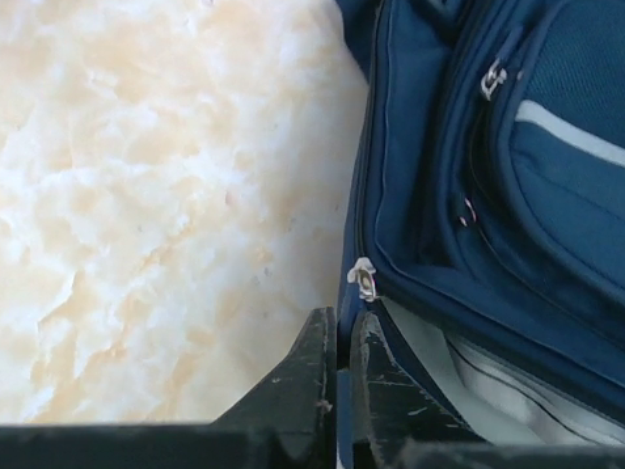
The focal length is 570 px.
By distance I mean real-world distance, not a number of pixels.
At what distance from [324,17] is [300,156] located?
83mm

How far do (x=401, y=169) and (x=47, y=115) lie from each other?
175 mm

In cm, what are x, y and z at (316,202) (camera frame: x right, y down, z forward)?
(0.2, -1.5, 27.7)

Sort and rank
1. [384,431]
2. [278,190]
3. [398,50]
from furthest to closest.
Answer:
1. [278,190]
2. [398,50]
3. [384,431]

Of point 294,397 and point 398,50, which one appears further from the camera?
point 398,50

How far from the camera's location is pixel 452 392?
0.18 metres

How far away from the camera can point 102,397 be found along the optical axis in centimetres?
24.0

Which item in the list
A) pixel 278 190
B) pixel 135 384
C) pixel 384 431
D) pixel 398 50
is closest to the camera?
pixel 384 431

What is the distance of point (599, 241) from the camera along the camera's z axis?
0.17 m

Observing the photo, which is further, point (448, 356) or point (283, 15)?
point (283, 15)

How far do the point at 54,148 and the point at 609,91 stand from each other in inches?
9.37

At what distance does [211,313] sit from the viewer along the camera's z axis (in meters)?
0.26

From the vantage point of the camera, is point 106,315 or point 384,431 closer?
point 384,431

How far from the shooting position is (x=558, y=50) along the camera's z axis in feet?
0.69

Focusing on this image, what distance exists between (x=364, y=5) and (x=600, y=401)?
23.3 cm

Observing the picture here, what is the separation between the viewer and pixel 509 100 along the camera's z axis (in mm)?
194

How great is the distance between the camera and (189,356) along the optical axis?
249 millimetres

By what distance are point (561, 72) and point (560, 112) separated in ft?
0.06

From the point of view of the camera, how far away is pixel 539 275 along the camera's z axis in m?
0.17

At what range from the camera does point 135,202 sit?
0.27m

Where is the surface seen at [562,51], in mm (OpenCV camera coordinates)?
(94, -69, 210)

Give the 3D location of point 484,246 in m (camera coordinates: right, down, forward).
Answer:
(0.056, 0.004, 0.180)

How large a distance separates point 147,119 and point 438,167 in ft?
0.50
